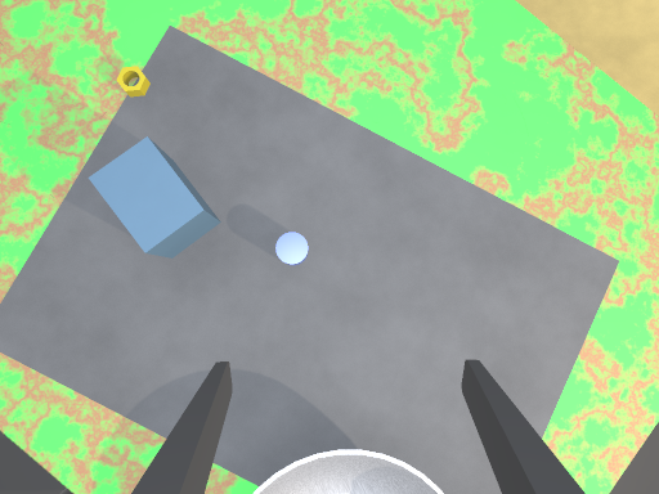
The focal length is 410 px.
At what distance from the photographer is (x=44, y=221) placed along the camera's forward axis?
1.031ft

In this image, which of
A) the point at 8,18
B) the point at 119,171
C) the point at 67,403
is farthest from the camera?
the point at 8,18

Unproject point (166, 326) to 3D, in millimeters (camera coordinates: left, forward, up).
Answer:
(123, 311, -60)

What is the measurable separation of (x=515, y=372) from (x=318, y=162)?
0.744 feet

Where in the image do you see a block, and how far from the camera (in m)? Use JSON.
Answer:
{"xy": [155, 200], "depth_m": 0.267}

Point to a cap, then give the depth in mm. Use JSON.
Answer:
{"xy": [291, 248], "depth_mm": 299}

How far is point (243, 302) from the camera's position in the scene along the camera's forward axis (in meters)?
0.316

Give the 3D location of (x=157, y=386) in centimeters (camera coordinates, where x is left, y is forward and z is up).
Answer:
(12.8, 30.7, -10.4)

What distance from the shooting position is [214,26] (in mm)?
336

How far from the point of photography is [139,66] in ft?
1.080

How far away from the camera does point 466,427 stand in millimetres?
316

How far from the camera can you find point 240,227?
1.054 feet

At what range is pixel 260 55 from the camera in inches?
13.20

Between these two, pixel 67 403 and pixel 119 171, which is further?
pixel 67 403

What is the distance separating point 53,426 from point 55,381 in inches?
1.27

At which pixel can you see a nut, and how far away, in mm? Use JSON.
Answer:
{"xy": [128, 76], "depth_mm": 322}

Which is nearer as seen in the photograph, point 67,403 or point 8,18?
point 67,403

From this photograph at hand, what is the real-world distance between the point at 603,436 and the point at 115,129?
0.452m

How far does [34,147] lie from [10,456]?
896mm

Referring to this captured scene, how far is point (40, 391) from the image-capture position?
30.3 cm
